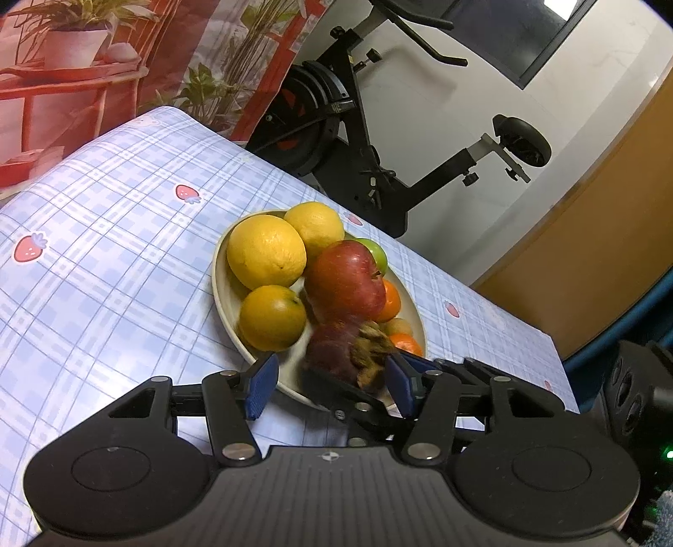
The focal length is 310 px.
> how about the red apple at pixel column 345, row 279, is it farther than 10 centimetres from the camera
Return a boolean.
true
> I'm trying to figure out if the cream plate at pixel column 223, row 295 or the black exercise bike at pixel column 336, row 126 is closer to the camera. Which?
the cream plate
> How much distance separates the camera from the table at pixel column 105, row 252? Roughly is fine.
18 centimetres
